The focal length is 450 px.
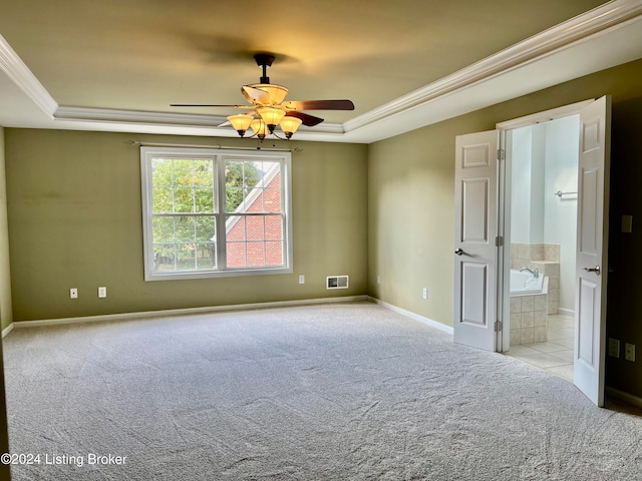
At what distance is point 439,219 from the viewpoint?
514 cm

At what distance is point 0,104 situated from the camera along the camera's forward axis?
4.05 meters

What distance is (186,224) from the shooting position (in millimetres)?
5980

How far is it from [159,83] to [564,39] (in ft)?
10.4

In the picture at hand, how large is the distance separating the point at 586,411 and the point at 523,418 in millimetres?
475

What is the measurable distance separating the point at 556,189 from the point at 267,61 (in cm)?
456

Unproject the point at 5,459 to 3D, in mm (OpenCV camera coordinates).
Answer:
(-965, 671, 1378)

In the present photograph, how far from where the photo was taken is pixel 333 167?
21.6ft

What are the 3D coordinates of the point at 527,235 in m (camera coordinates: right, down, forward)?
(2.85, -0.06, 6.22)

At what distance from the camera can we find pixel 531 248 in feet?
20.3

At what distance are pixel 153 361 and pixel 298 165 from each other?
11.1ft

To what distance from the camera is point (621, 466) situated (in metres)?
2.38

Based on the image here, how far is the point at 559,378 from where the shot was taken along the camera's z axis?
3633 millimetres

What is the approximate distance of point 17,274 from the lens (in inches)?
209

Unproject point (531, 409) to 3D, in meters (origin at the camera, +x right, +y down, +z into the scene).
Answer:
(1.43, 1.15, 3.06)

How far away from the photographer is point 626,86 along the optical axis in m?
3.15

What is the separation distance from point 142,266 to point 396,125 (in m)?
3.62

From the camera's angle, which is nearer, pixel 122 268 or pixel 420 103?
pixel 420 103

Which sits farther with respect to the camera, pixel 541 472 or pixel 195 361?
pixel 195 361

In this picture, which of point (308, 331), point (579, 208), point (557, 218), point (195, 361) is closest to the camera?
point (579, 208)

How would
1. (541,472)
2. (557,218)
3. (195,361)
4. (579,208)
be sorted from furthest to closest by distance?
(557,218), (195,361), (579,208), (541,472)

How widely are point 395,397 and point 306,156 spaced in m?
4.02

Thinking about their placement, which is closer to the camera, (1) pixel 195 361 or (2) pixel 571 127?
(1) pixel 195 361
